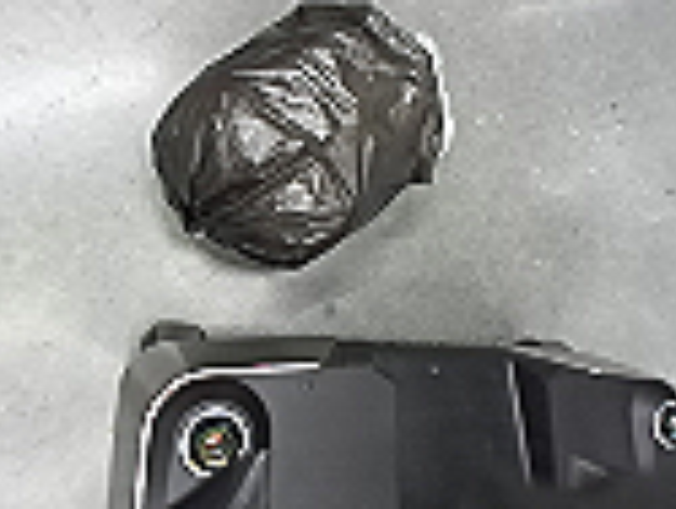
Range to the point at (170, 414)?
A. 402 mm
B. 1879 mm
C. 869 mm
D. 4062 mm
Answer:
A
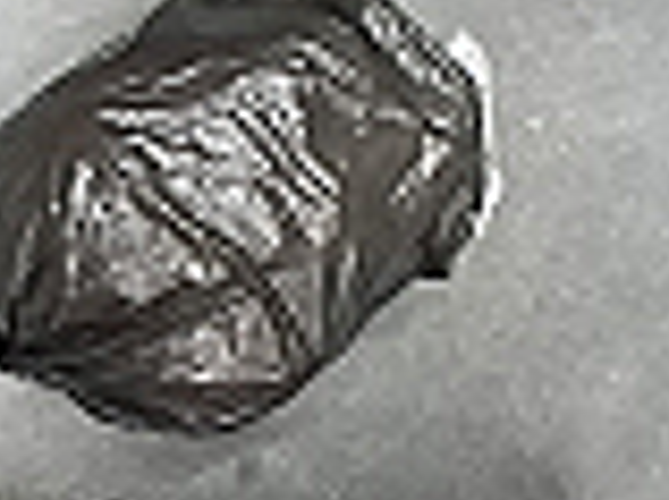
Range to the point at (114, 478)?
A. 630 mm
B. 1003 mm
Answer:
A
